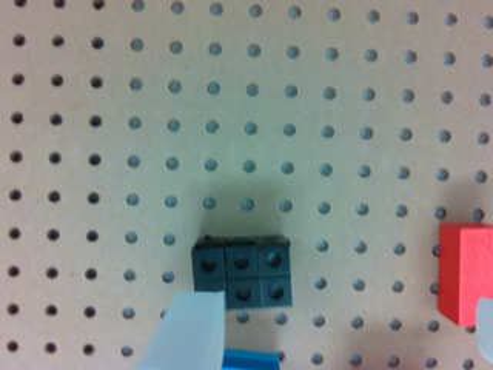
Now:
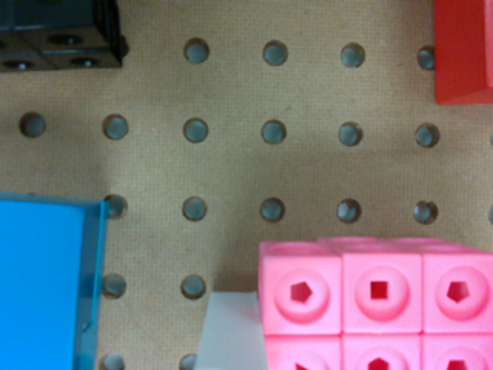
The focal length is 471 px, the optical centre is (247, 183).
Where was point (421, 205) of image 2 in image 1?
[429, 359]
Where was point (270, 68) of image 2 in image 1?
[356, 292]
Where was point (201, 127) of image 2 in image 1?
[321, 318]
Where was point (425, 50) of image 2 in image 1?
[434, 284]
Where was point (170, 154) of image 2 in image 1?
[306, 332]
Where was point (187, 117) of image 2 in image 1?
[315, 315]
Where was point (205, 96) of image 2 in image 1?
[324, 305]
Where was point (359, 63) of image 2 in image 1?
[400, 289]
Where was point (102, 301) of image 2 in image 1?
out of view
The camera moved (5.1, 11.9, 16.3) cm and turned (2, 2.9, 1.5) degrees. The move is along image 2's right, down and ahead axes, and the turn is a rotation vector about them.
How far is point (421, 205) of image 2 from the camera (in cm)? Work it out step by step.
In image 1: (429, 359)
Lens distortion: small
With the camera's turn undone = (429, 359) rotated by (-2, -2.9, -1.5) degrees = (409, 370)
Parallax in y = 370 - 205 = 165 px
Pixels from centre = 370 - 183 = 187 px
Depth = (focal length * move down - pixels from centre * move ahead) / parallax = (471 * 11.9 - 187 * 16.3) / 165 = (5604.9 - 3048.1) / 165 = 2556.8 / 165 = 15.5 cm
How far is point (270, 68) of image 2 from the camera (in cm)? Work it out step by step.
In image 1: (356, 292)
Lens distortion: small
With the camera's turn undone = (356, 292) rotated by (-2, -2.9, -1.5) degrees = (335, 306)
Parallax in y = 306 - 68 = 238 px
Pixels from centre = 306 - 183 = 123 px
Depth = (focal length * move down - pixels from centre * move ahead) / parallax = (471 * 11.9 - 123 * 16.3) / 238 = (5604.9 - 2004.9) / 238 = 3600 / 238 = 15.1 cm
